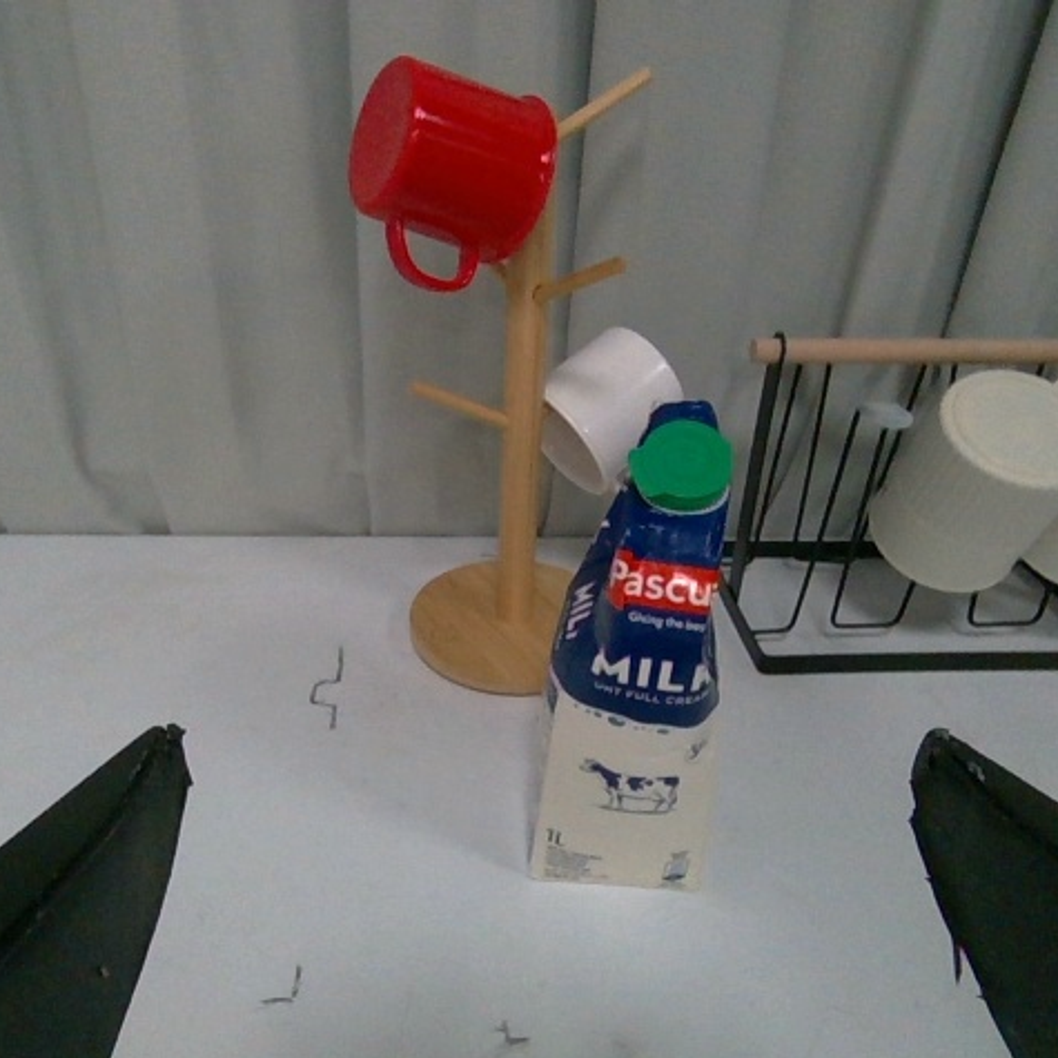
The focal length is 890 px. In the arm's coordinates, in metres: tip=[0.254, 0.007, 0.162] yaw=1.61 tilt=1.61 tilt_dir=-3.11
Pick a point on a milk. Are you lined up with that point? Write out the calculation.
Milk: pixel (642, 655)
Spot straight below the gripper: below the picture
Gap right in the picture ≈ 0.059 m
Gap up in the picture ≈ 0.169 m
Picture right, in the arm's axes = (cos(yaw), sin(yaw)) = (cos(1.61), sin(1.61)) = (-0.039, 0.999)
Picture up, in the arm's axes = (-sin(yaw), cos(yaw)) = (-0.999, -0.039)
Move = gap right × picture right + gap up × picture up = 0.059 × (-0.039, 0.999) + 0.169 × (-0.999, -0.039) = (-0.171, 0.052) m
Target = tip + move = (0.254, 0.007) + (-0.171, 0.052) = (0.083, 0.059) m
Distance to move = √((-0.171)² + 0.052²) = 0.179 m
Lined up (within 0.02 m)? 0.179 ≥ 0.02, so no
